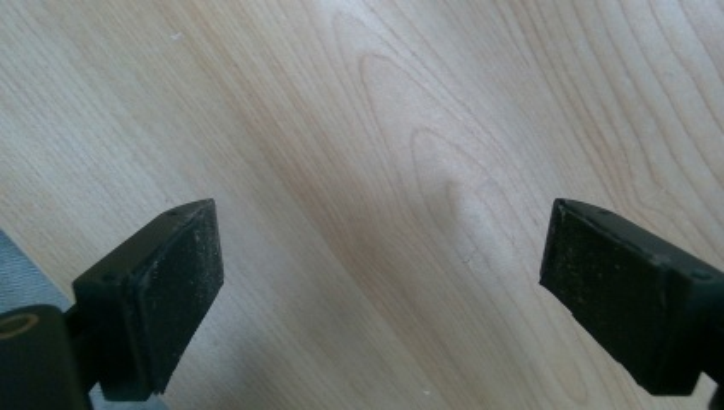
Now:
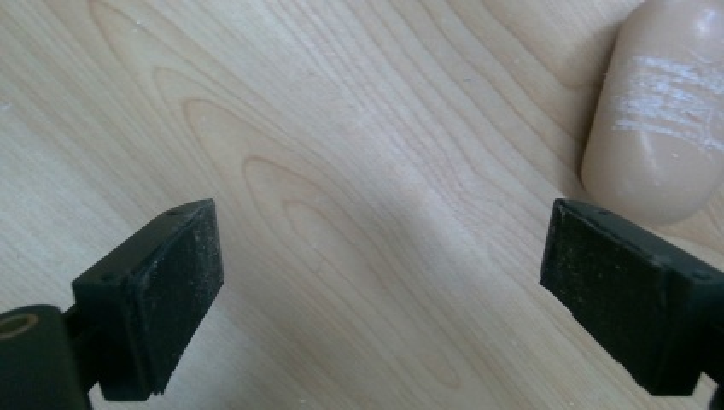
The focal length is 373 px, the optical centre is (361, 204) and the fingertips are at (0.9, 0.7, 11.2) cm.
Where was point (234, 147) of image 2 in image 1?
[404, 112]
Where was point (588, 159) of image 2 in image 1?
out of view
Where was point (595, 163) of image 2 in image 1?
out of view
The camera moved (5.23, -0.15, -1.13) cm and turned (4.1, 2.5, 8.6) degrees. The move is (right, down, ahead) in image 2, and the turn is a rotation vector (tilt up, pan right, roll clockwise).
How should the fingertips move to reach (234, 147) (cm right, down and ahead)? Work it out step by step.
Match in image 1: (404, 112)
Lens distortion: small
Without the rotation = (404, 112) rotated by (-4.1, -2.5, -8.6) degrees = (375, 136)
Disparity in x = 375 - 234 = 141 px
Pixels from centre = 375 - 361 = 14 px
Depth = (focal length * move right - pixels from centre * move ahead) / disparity = (373 * 5.23 - 14 * (-1.13)) / 141 = (1950.79 - (-15.82)) / 141 = 1966.61 / 141 = 13.9 cm
Right of the camera = (x - centre x) * depth / focal length = (234 - 361) * 13.9 / 373 = -4.7 cm
Down from the camera = (y - centre y) * depth / focal length = (147 - 204) * 13.9 / 373 = -2.1 cm
From the fingertips = (right, down, depth) - fingertips = (-4.7, -2.1, 13.9) - (0.9, 0.7, 11.2) = (-5.6, -2.8, 2.7) cm
If I closed now, would that point be between the fingertips? no
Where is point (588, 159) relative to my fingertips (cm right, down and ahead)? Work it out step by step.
Match in image 1: out of view, so can't triangulate
Depth: about 14.5 cm
Right of the camera = (x - centre x) * depth / focal length = (588 - 361) * 14.5 / 373 = 8.8 cm
Down from the camera = (y - centre y) * depth / focal length = (159 - 204) * 14.5 / 373 = -1.7 cm
From the fingertips = (right, down, depth) - fingertips = (8.8, -1.7, 14.5) - (0.9, 0.7, 11.2) = (7.9, -2.4, 3.3) cm
If I closed now, would that point be between the fingertips? no
